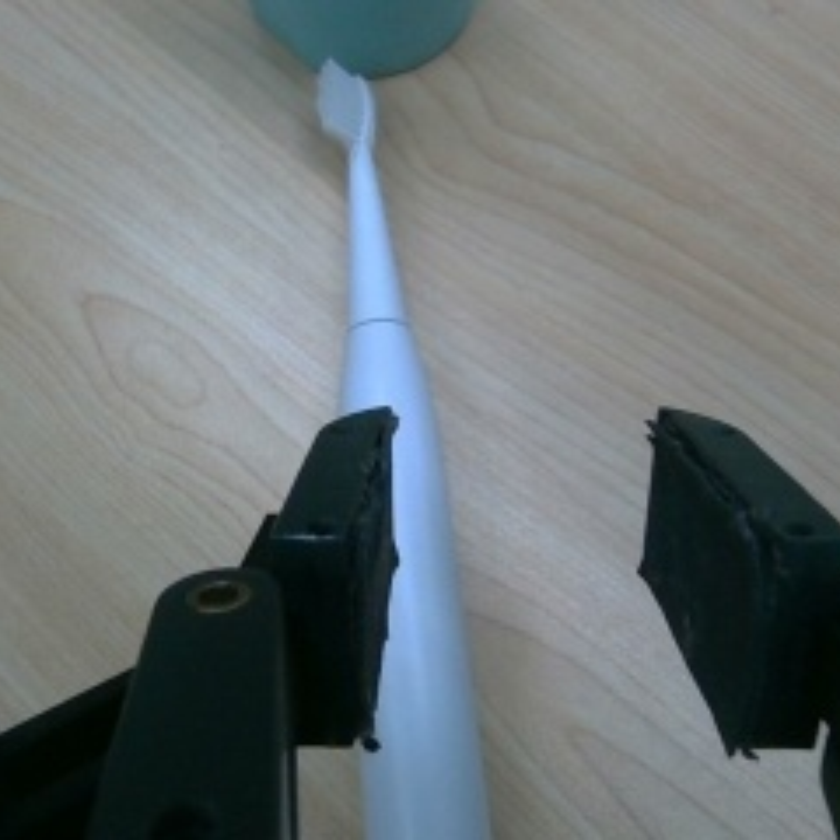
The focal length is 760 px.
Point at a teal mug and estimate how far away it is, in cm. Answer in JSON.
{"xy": [379, 36], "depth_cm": 21.7}
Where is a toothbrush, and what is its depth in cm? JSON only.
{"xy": [425, 768], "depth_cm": 15.5}
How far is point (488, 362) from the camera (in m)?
0.200
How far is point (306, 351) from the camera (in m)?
0.200
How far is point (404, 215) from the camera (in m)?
0.215
